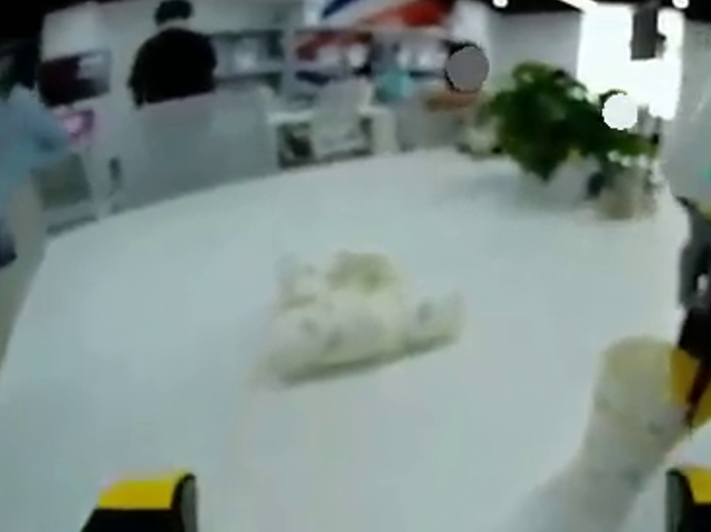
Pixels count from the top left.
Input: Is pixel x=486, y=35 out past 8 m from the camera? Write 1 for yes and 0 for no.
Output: 0
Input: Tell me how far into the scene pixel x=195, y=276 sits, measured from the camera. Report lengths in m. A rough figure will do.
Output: 0.58 m
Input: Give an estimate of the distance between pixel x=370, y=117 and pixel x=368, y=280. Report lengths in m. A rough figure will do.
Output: 2.81 m
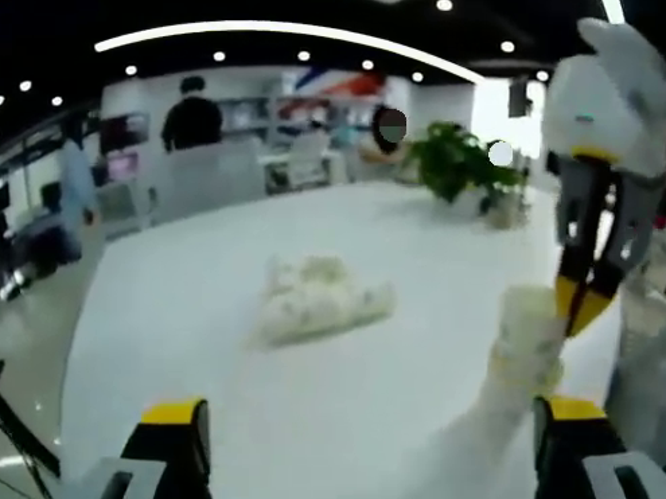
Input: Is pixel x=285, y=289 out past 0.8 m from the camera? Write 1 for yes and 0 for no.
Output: 0
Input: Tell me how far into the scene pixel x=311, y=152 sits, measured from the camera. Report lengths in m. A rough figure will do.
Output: 2.96 m
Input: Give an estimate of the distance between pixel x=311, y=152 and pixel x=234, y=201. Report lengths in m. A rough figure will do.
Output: 2.04 m
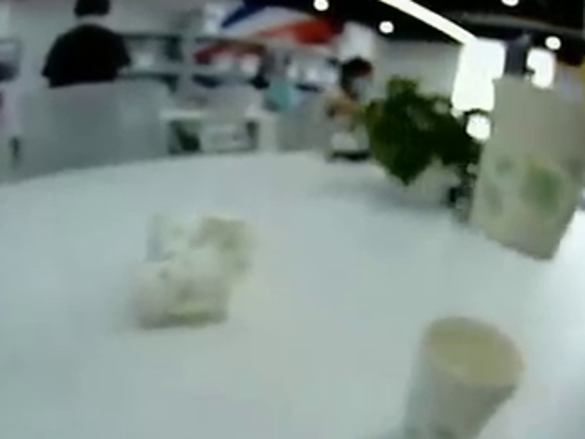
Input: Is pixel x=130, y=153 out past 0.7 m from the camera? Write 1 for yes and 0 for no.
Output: 1
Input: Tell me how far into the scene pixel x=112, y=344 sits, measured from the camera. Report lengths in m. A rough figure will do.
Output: 0.31 m
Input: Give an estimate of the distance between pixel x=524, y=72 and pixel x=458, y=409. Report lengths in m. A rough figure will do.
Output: 2.18 m
